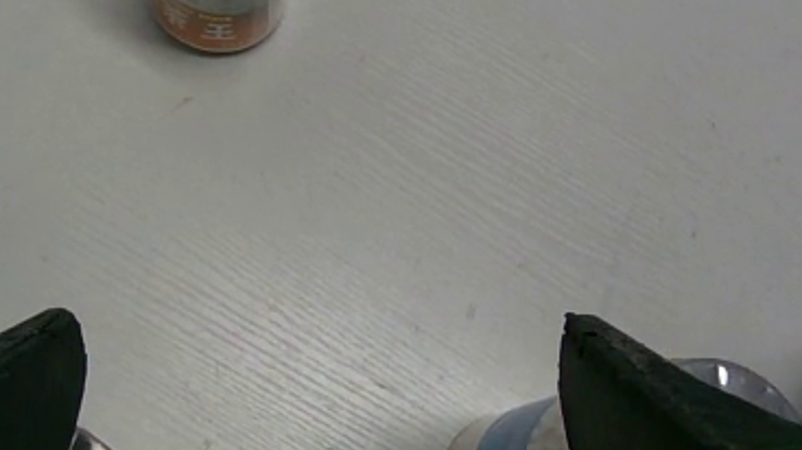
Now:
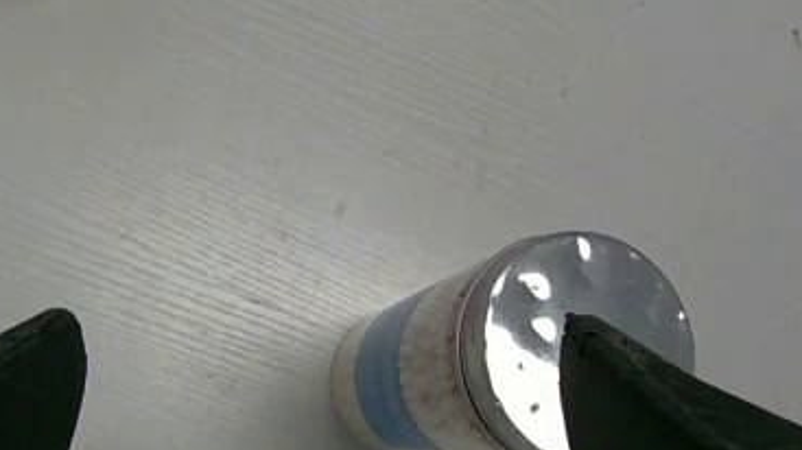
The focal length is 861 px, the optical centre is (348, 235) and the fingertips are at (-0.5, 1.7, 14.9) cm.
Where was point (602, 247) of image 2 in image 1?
[740, 378]
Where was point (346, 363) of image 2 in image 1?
out of view
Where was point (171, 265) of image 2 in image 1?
[310, 340]
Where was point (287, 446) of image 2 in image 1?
out of view
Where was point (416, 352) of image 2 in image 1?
out of view
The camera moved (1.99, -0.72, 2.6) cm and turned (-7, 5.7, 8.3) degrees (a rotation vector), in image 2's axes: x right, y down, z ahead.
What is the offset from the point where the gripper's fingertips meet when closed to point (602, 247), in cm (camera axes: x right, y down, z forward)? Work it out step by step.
In image 1: (740, 378)
Lens distortion: small
Without the rotation = (740, 378) rotated by (7, -5.7, -8.3) degrees = (646, 219)
Parallax in x = 646 - 602 = 44 px
Pixels from centre = 646 - 348 = 298 px
Depth = (focal length × move right - pixels from centre × move ahead) / parallax = (861 × 1.99 - 298 × 2.6) / 44 = (1713.39 - 774.8) / 44 = 938.59 / 44 = 21.3 cm
Right of the camera = (x - centre x) × depth / focal length = (602 - 348) × 21.3 / 861 = 6.3 cm
Down from the camera = (y - centre y) × depth / focal length = (247 - 235) × 21.3 / 861 = 0.3 cm
From the fingertips = (right, down, depth) - fingertips = (6.3, 0.3, 21.3) - (-0.5, 1.7, 14.9) = (6.8, -1.4, 6.4) cm
Between the fingers? no
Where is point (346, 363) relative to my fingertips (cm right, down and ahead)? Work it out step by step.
In image 1: out of view, so can't triangulate
Estimated depth ≈ 31.0 cm
Right of the camera = (x - centre x) × depth / focal length = (346 - 348) × 31.0 / 861 = -0.1 cm
Down from the camera = (y - centre y) × depth / focal length = (363 - 235) × 31.0 / 861 = 4.6 cm
From the fingertips = (right, down, depth) - fingertips = (-0.1, 4.6, 31.0) - (-0.5, 1.7, 14.9) = (0.4, 2.9, 16.1) cm
Between the fingers? no
